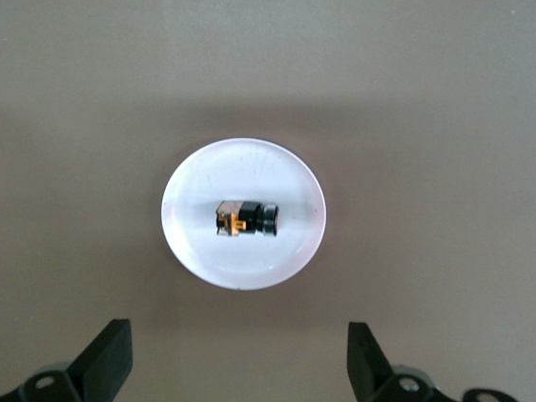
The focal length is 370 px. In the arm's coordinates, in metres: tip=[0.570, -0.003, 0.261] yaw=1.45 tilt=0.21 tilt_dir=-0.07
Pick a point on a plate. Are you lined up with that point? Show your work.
Plate: pixel (237, 169)
Spot straight below the gripper: (252, 175)
Offset right in the picture ~ -0.017 m
Offset up in the picture ~ 0.008 m
Picture right, in the arm's axes = (cos(yaw), sin(yaw)) = (cos(1.45), sin(1.45)) = (0.121, 0.993)
Picture up, in the arm's axes = (-sin(yaw), cos(yaw)) = (-0.993, 0.121)
Move = offset right * picture right + offset up * picture up = -0.017 * (0.121, 0.993) + 0.008 * (-0.993, 0.121) = (-0.010, -0.016) m
Goal = tip + move = (0.570, -0.003) + (-0.010, -0.016) = (0.560, -0.019) m
Distance to move = sqrt((-0.010)**2 + (-0.016)**2) = 0.019 m
Lined up (within 0.02 m)? 0.019 < 0.02, so yes
